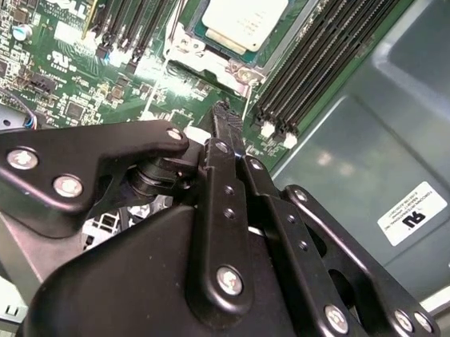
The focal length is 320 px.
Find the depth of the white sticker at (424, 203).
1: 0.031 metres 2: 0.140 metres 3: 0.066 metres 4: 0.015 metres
2
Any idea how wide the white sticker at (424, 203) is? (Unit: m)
0.014 metres
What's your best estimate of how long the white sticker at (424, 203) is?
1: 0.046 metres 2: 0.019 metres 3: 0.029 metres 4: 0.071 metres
3
